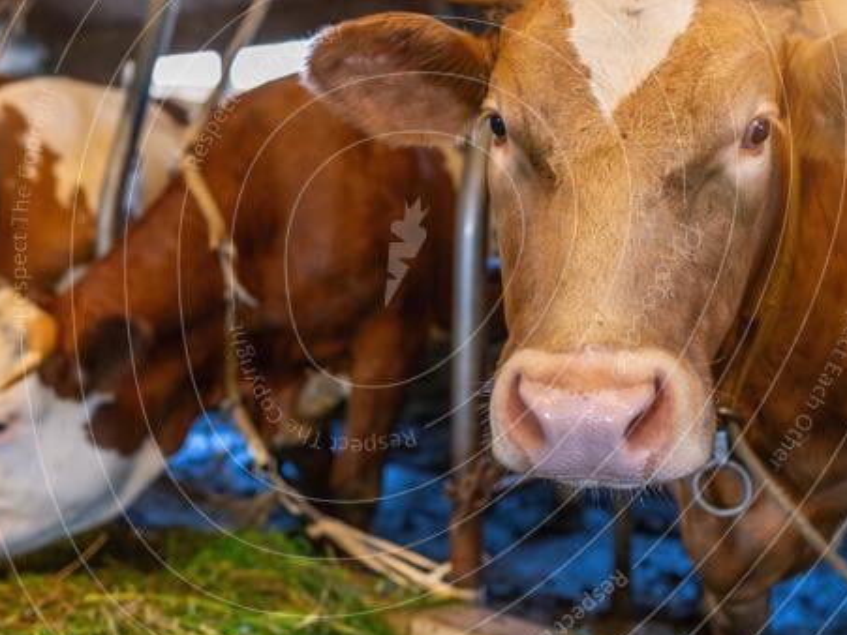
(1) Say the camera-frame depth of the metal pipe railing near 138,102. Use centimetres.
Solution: 241.2 centimetres
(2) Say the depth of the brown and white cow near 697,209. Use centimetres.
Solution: 139.8 centimetres
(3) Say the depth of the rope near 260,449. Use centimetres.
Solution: 224.0 centimetres
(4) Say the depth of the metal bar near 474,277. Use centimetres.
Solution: 198.7 centimetres
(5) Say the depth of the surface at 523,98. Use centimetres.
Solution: 145.3 centimetres
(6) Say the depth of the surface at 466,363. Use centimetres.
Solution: 207.1 centimetres
